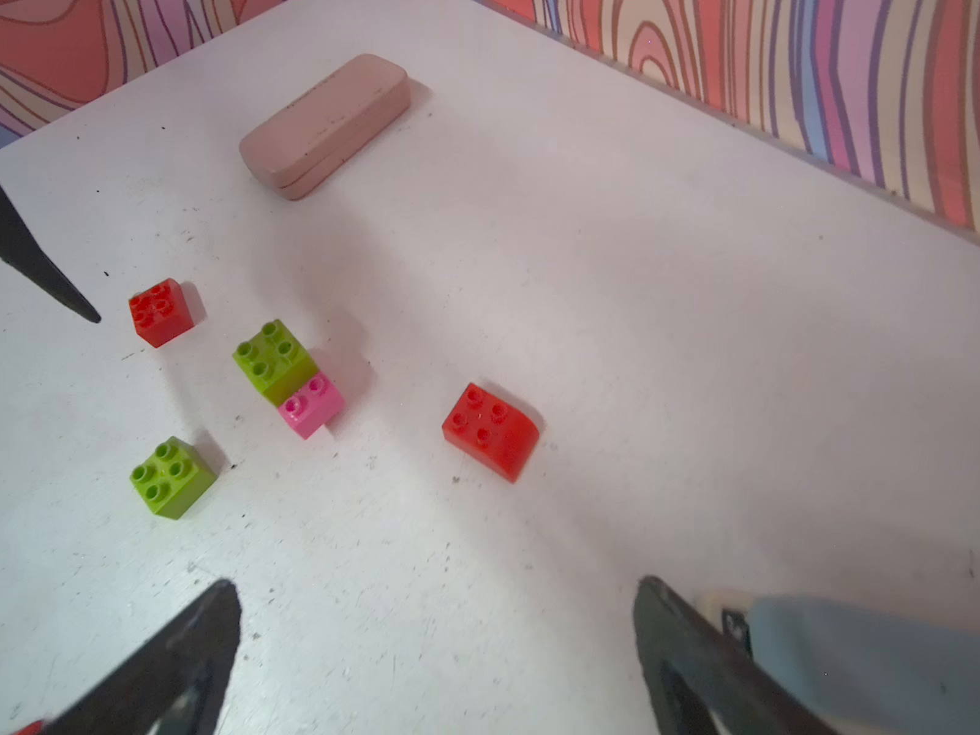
> the move from the side red brick @ (160, 311) to the pink case @ (326, 124) in camera left/right, up/down, forward/back?
10.1 cm right; 16.2 cm up; 6.6 cm forward
> Is the end effector offset to the left relative to the pale stapler @ (889, 662)? True or false?
true
> If the side red brick @ (160, 311) were pushed to the pale stapler @ (889, 662), would it move closer to the viewer or farther from the viewer?
closer
> Ignoring horizontal offset, is the pale stapler @ (889, 662) down or up from the side red brick @ (160, 311) in the frame?
down
